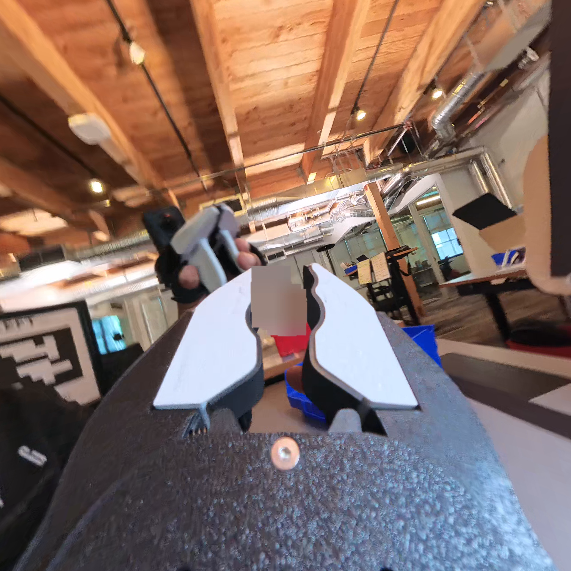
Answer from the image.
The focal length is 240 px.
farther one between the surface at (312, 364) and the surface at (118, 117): surface at (118, 117)
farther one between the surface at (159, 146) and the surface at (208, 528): surface at (159, 146)
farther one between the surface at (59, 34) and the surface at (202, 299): surface at (59, 34)
